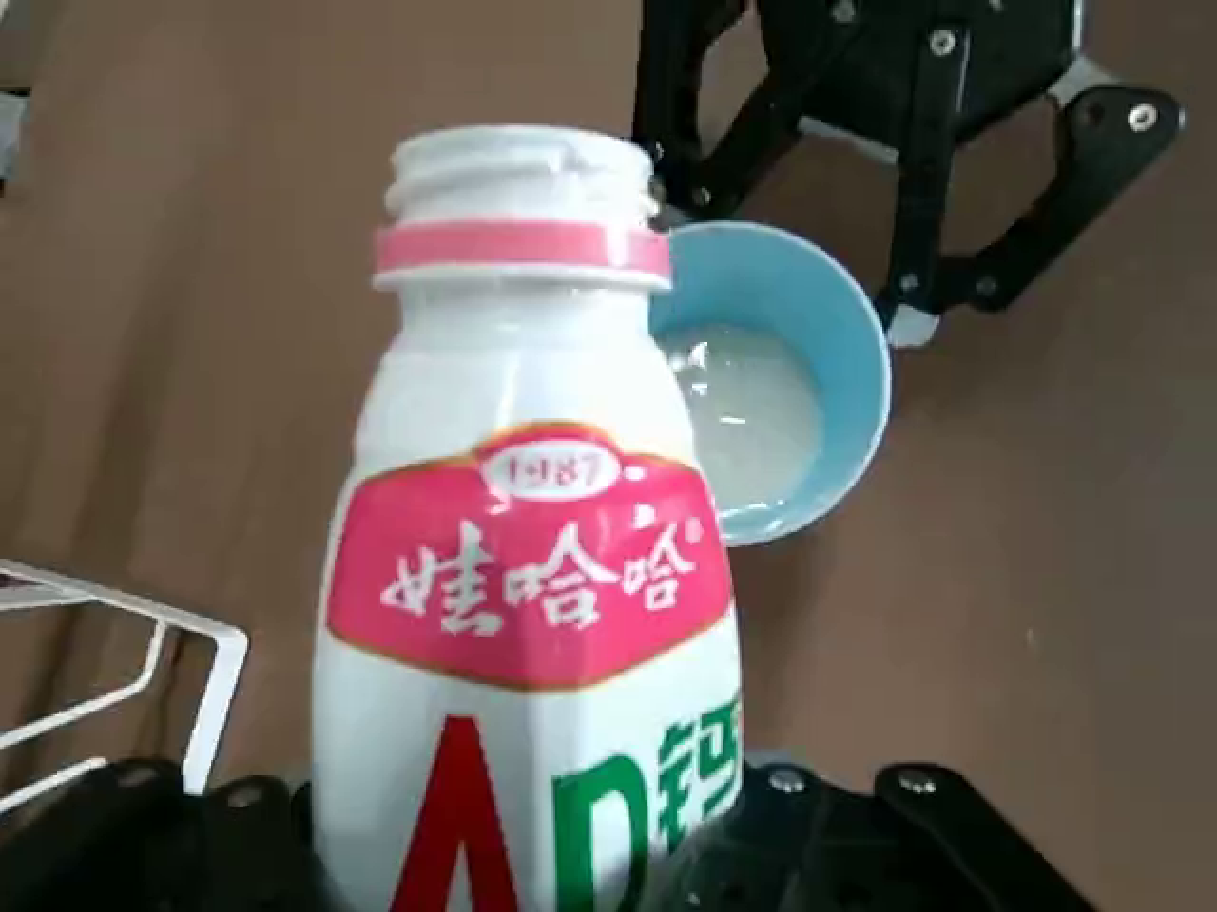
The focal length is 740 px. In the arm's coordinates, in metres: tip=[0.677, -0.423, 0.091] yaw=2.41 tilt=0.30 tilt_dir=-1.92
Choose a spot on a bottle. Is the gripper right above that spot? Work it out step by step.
Bottle: pixel (531, 627)
Spot straight below the gripper: (624, 659)
Error right in the picture ~ 0.010 m, ignoring height (the point only appears left of the landing spot because of the viewpoint)
Error up in the picture ~ 0.021 m
Picture right, in the arm's axes = (cos(yaw), sin(yaw)) = (cos(2.41), sin(2.41)) = (-0.744, 0.668)
Picture up, in the arm's axes = (-sin(yaw), cos(yaw)) = (-0.668, -0.744)
Move = error right * picture right + error up * picture up = 0.010 * (-0.744, 0.668) + 0.021 * (-0.668, -0.744) = (-0.021, -0.009) m
Goal = tip + move = (0.677, -0.423) + (-0.021, -0.009) = (0.656, -0.432) m
Distance to move = sqrt((-0.021)**2 + (-0.009)**2) = 0.023 m
Lined up (within 0.02 m)? 0.023 >= 0.02, so no
